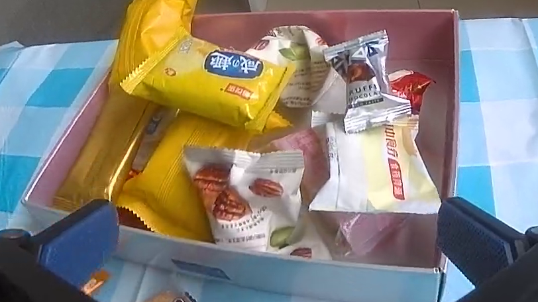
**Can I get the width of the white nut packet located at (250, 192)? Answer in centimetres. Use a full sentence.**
The width across the white nut packet located at (250, 192) works out to 5.0 cm.

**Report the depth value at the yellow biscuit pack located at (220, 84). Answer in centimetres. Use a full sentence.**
From where the picture was taken, the yellow biscuit pack located at (220, 84) is about 27.3 cm away.

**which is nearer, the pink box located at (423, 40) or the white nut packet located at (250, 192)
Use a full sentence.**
Comparing the pink box located at (423, 40) with the white nut packet located at (250, 192), the nearer to the camera is the white nut packet.

